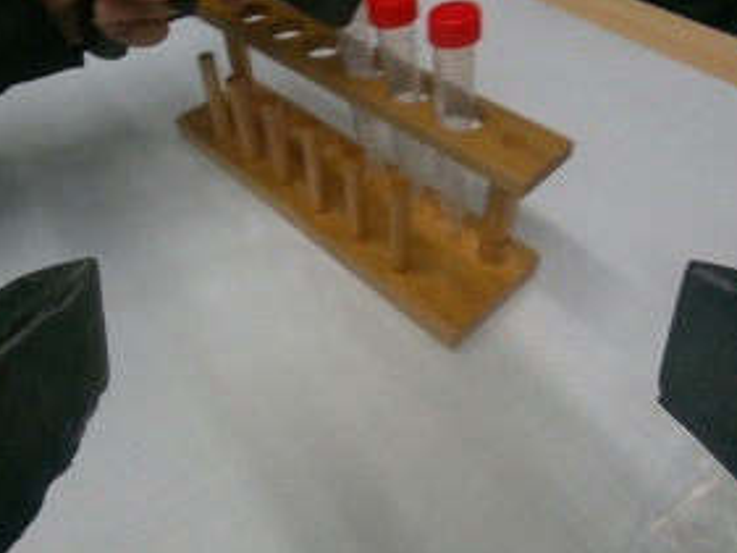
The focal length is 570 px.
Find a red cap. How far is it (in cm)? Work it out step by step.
Pixel: (455, 17)
Edge pixels: (428, 24), (478, 24)
Apparent span = 478 - 428 = 50 px
Actual span ≈ 1.9 cm
Depth = focal length · actual span / apparent span = 570 · 1.9 / 50 = 21.7 cm
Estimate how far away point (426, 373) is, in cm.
26.3
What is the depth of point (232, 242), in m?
0.326
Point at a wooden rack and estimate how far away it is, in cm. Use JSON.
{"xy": [447, 268], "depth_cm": 28.2}
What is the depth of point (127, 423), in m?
0.256
